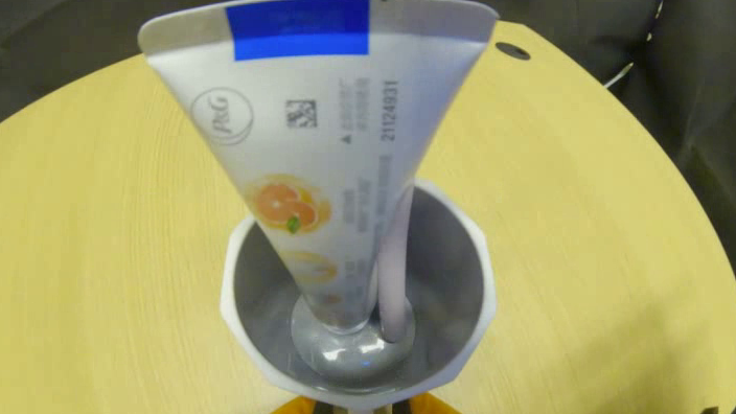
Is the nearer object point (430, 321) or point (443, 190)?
point (430, 321)

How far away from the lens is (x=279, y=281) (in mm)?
119

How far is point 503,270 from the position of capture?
8.75 inches

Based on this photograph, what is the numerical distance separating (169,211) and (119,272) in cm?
6.6

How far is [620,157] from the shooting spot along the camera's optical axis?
12.33 inches

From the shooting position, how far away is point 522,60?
0.400 metres

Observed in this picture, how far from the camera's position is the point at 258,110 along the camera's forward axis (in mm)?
45

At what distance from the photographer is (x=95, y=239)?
0.669 ft

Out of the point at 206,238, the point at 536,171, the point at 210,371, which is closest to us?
the point at 210,371

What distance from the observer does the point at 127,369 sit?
0.155 metres

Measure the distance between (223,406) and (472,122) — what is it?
330 mm

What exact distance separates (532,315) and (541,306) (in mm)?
11

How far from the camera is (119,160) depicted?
248 millimetres

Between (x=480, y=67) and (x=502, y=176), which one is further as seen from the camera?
(x=480, y=67)

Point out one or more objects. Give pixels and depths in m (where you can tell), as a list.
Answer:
- toothpaste tube (320, 110): 0.045 m
- wooden table (59, 286)
- white cup (464, 282): 0.104 m

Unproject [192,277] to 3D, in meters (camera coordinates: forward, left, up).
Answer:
(0.197, 0.117, -0.050)

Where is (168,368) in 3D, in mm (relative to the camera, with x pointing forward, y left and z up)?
(161, 128, -111)

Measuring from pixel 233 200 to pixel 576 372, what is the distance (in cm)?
29.4
